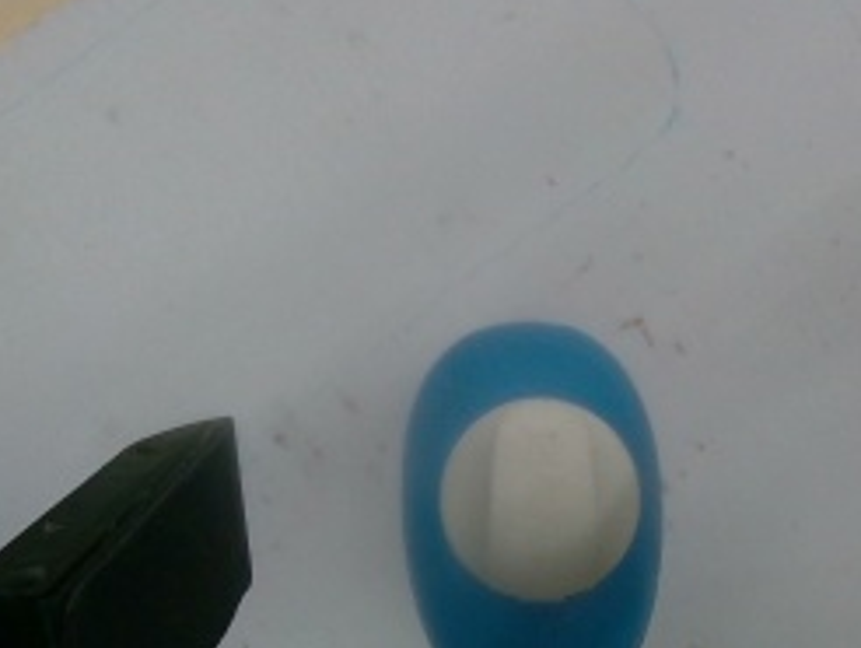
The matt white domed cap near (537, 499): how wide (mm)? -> 31 mm
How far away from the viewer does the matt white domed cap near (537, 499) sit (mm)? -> 116 mm
